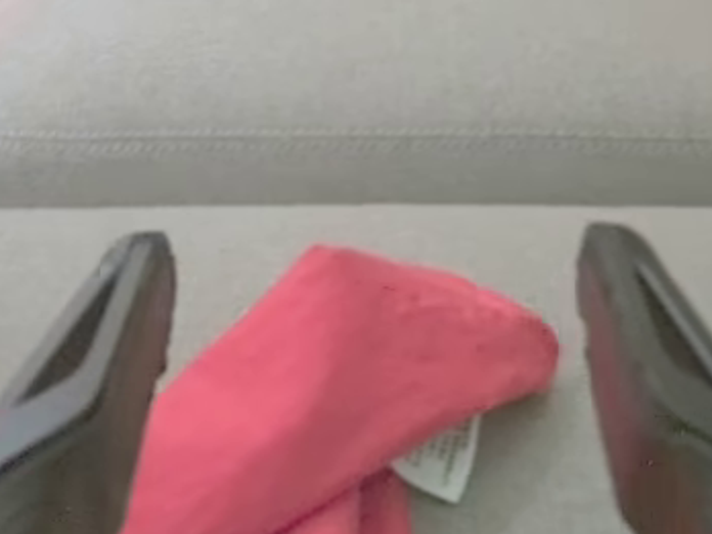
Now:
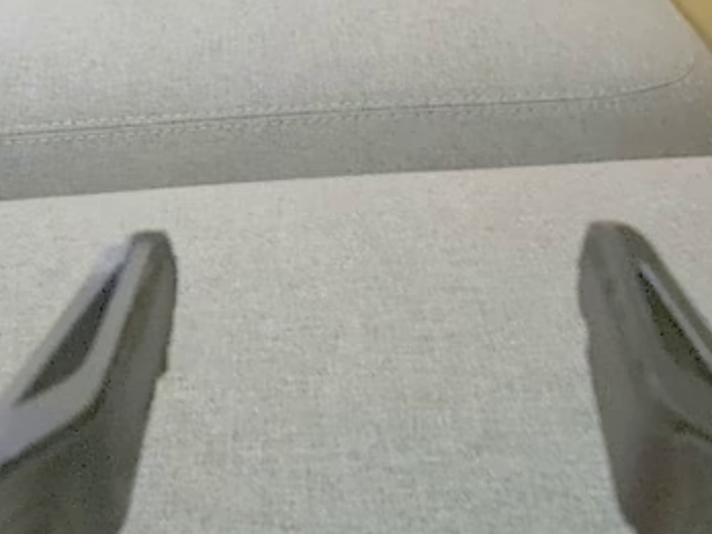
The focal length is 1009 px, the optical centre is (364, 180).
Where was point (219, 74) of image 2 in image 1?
[353, 94]
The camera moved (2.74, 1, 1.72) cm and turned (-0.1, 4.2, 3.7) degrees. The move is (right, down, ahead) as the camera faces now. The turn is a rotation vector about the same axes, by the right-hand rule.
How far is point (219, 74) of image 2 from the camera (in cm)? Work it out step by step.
Match in image 1: (353, 94)
Lens distortion: small
Corrected for the turn = (353, 94) rotated by (0.1, -4.2, -3.7) degrees = (273, 95)
Parallax in x = 273 − 219 = 54 px
Pixels from centre = 273 − 364 = -91 px
Depth = (focal length × move right − pixels from centre × move ahead) / parallax = (1009 × 2.74 − (-91) × 1.72) / 54 = (2764.66 − (-156.52)) / 54 = 2921.18 / 54 = 54.1 cm
